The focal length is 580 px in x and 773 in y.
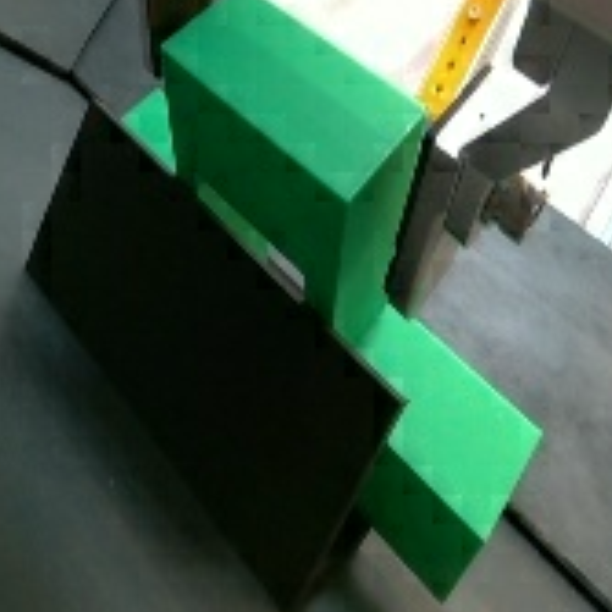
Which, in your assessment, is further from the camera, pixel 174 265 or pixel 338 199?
pixel 174 265

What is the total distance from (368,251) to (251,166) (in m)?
0.03

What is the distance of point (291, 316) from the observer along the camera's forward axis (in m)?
0.15

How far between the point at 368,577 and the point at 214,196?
10.1cm

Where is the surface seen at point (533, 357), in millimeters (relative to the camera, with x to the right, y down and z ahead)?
(148, 25, 395)

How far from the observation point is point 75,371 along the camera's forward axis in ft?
0.52

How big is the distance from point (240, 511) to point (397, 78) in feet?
1.63

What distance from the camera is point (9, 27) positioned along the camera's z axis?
424mm

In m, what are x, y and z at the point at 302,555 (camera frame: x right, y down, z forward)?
(-0.001, 0.045, 0.143)

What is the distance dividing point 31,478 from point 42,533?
0.01m

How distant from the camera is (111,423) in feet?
0.50

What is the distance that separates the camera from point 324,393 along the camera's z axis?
5.62 inches

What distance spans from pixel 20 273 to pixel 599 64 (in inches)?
6.55

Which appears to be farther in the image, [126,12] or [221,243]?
[126,12]

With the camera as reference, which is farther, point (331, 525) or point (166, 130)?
point (166, 130)

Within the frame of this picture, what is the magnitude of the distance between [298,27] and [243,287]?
0.05 metres

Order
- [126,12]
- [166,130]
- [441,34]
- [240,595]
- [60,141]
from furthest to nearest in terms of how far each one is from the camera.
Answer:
[441,34] → [126,12] → [60,141] → [166,130] → [240,595]

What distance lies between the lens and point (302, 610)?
14.9cm

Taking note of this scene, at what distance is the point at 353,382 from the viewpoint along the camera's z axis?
0.459 feet

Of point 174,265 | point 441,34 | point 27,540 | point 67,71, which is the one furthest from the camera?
point 441,34

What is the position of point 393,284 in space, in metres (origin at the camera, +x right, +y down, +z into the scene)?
(0.019, -0.004, 0.127)

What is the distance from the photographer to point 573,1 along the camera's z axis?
0.209 feet

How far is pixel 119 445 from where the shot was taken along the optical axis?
14.8 centimetres
